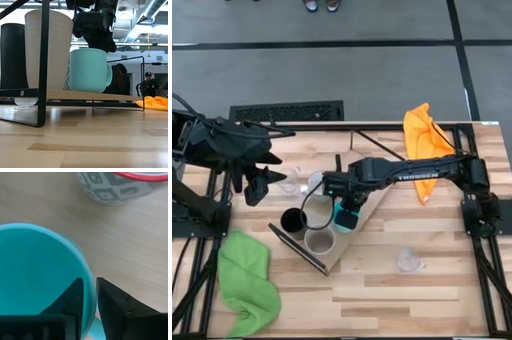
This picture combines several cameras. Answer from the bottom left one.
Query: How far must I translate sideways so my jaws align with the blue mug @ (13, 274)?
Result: From here, 6.9 cm to the left.
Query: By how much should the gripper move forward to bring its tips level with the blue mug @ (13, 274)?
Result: I'd say 3.3 cm.
